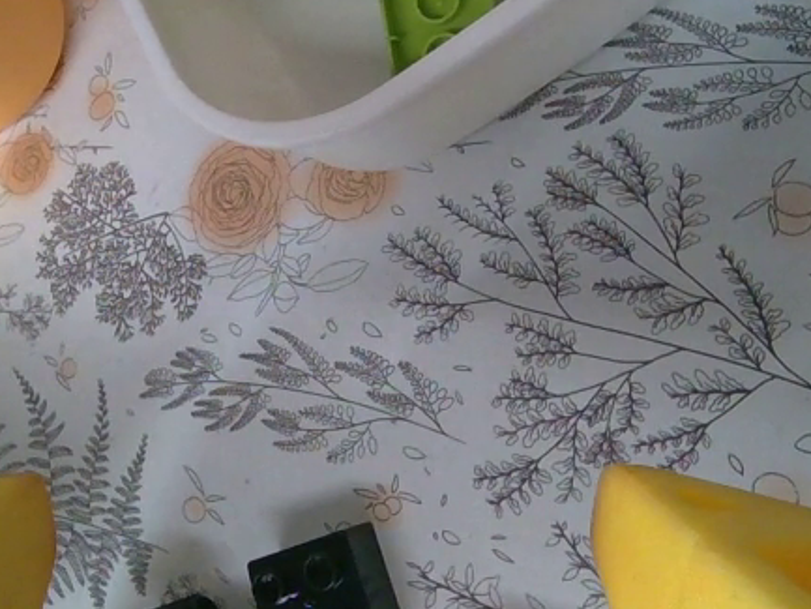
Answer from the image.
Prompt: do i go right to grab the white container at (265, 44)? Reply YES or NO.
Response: NO

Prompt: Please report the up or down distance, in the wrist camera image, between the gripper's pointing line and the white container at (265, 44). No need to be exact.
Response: Just 1 inch up.

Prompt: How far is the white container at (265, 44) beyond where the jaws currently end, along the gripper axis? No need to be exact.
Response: About 7 inches along the axis.

